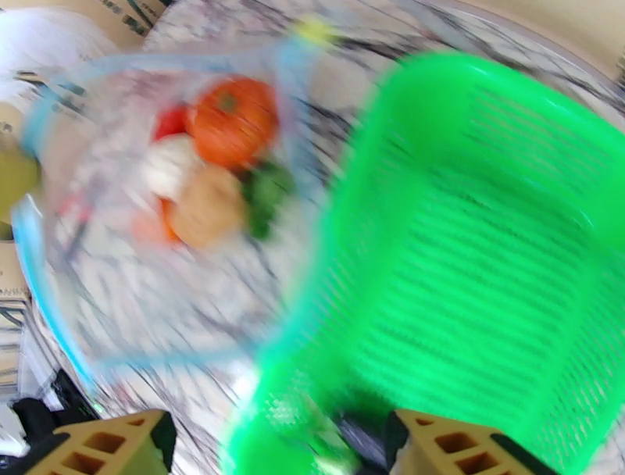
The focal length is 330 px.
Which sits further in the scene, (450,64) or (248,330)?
(248,330)

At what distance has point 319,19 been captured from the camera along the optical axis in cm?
29.9

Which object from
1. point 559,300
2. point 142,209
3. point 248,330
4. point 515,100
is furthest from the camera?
point 142,209

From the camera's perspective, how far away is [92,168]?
1.430ft

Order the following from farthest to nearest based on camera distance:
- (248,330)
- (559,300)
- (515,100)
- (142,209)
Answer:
(142,209) → (248,330) → (559,300) → (515,100)

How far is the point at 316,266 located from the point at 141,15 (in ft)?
1.885

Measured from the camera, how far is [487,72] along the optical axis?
0.164 m

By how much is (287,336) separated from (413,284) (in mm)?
119

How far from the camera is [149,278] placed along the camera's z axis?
368mm

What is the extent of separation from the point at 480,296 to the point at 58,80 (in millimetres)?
628

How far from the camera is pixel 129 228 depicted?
0.389 m

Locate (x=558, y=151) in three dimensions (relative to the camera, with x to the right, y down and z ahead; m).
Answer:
(0.202, -0.069, 0.174)

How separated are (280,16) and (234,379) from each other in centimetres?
41.4

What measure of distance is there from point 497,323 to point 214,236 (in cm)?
25.9

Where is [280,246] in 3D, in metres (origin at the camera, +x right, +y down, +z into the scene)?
(-0.010, 0.004, 0.306)

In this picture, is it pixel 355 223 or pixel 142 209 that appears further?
pixel 142 209

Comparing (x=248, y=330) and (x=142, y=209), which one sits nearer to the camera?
(x=248, y=330)

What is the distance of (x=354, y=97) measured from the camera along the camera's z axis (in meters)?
0.286

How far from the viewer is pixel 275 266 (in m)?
0.307

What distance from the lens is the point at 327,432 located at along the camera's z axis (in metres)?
0.260

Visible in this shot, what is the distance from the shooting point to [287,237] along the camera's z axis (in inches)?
11.98

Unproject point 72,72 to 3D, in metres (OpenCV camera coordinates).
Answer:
(-0.362, -0.281, 0.386)

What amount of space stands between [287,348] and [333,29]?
31.2cm
